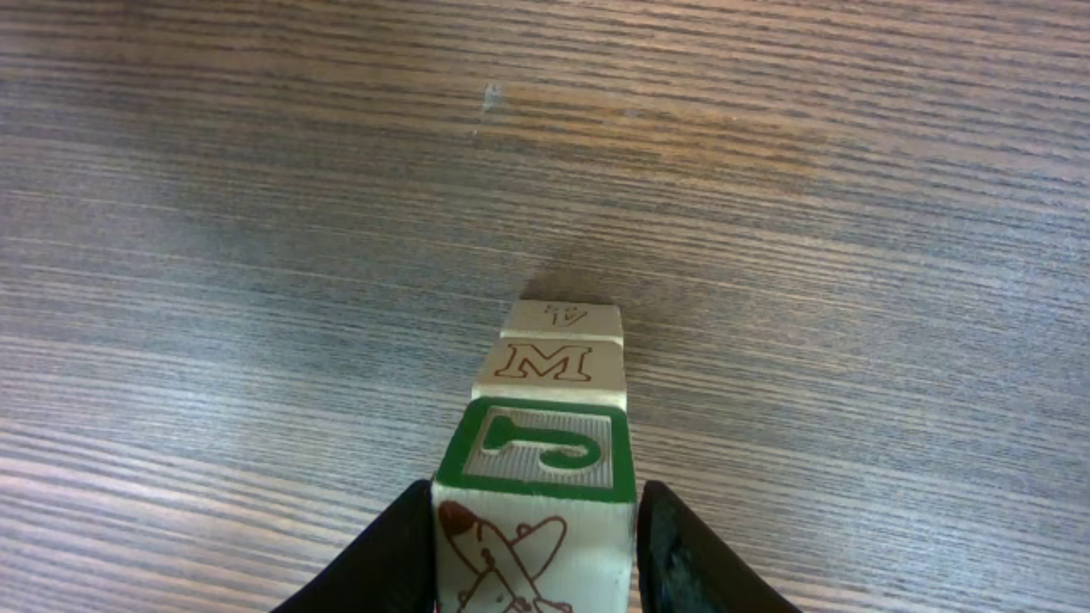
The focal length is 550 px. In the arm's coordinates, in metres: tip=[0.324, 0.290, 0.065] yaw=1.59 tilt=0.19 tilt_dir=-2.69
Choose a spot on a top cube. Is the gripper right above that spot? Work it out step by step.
Top cube: pixel (537, 446)
Where the gripper would land: (538, 507)
Gap right in the picture ≈ 0.000 m
Gap up in the picture ≈ 0.014 m
Picture right, in the arm's axes = (cos(yaw), sin(yaw)) = (cos(1.59), sin(1.59)) = (-0.019, 1.000)
Picture up, in the arm's axes = (-sin(yaw), cos(yaw)) = (-1.000, -0.019)
Move = gap right × picture right + gap up × picture up = 0.000 × (-0.019, 1.000) + 0.014 × (-1.000, -0.019) = (-0.014, 0.000) m
New position = tip + move = (0.324, 0.290) + (-0.014, 0.000) = (0.310, 0.290) m
Distance to move = √((-0.014)² + 0.000²) = 0.014 m
Lined up (within 0.02 m)? 0.014 < 0.02, so yes
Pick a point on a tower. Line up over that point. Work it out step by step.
Tower: pixel (554, 361)
Where the gripper would land: (538, 507)
Gap right in the picture ≈ 0.001 m
Gap up in the picture ≈ 0.017 m
Picture right, in the arm's axes = (cos(yaw), sin(yaw)) = (cos(1.59), sin(1.59)) = (-0.019, 1.000)
Picture up, in the arm's axes = (-sin(yaw), cos(yaw)) = (-1.000, -0.019)
Move = gap right × picture right + gap up × picture up = 0.001 × (-0.019, 1.000) + 0.017 × (-1.000, -0.019) = (-0.017, 0.001) m
New position = tip + move = (0.324, 0.290) + (-0.017, 0.001) = (0.307, 0.291) m
Distance to move = √((-0.017)² + 0.001²) = 0.017 m
Already lined up (within 0.02 m)? 0.017 < 0.02, so yes
